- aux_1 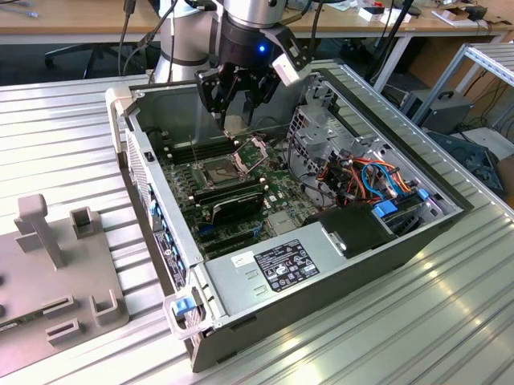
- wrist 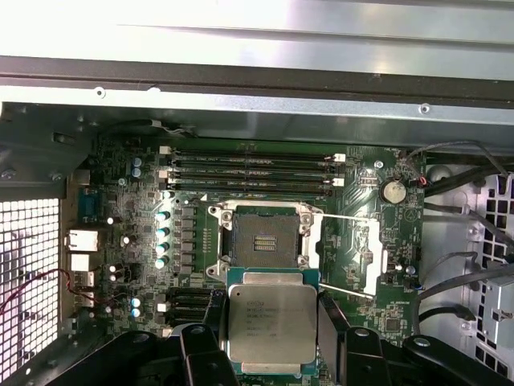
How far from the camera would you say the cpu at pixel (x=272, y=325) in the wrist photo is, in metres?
Around 0.15 m
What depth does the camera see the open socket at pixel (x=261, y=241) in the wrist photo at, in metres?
Around 0.29 m
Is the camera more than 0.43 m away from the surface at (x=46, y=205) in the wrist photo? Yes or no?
No
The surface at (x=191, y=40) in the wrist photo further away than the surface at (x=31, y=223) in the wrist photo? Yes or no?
Yes
